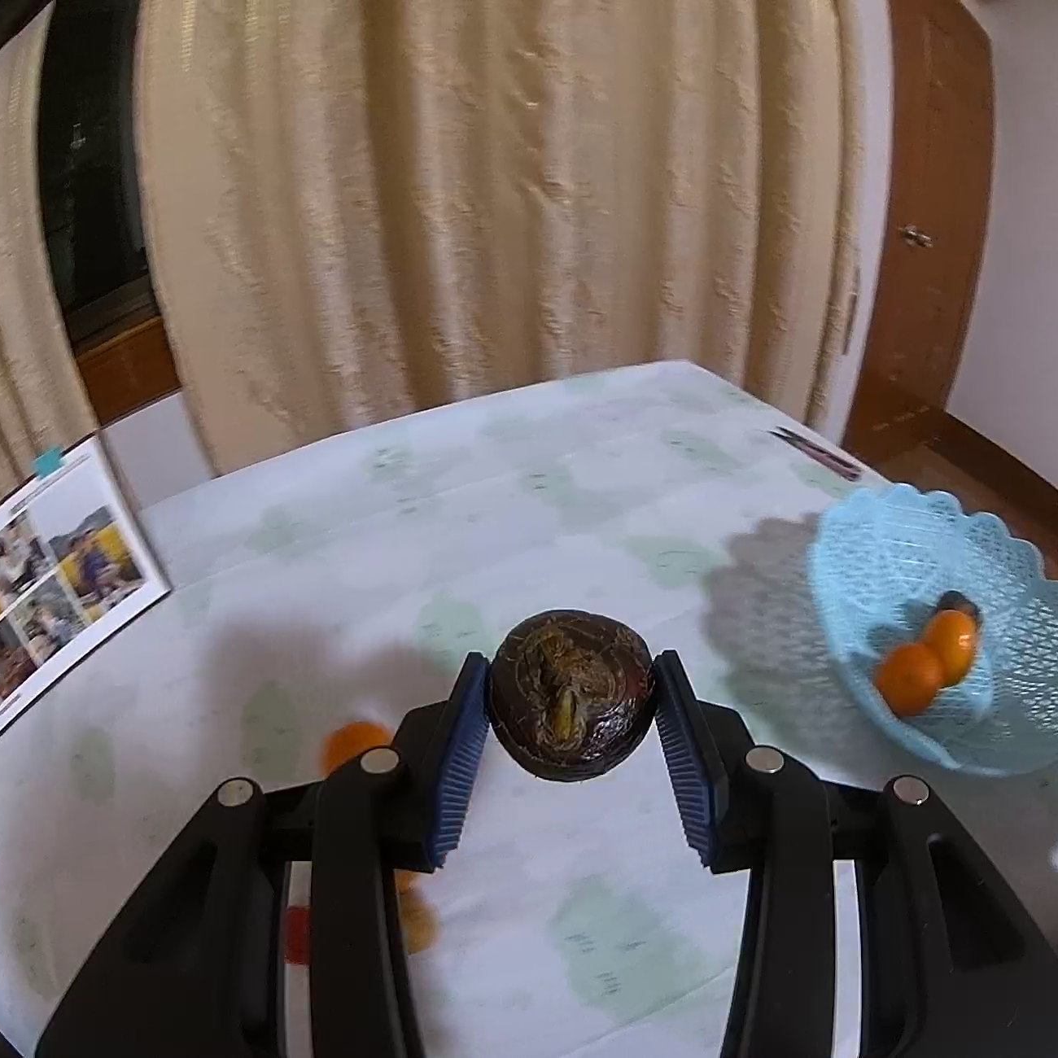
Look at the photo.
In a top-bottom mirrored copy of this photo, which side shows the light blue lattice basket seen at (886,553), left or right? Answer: right
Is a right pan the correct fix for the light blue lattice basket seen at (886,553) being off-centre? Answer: yes
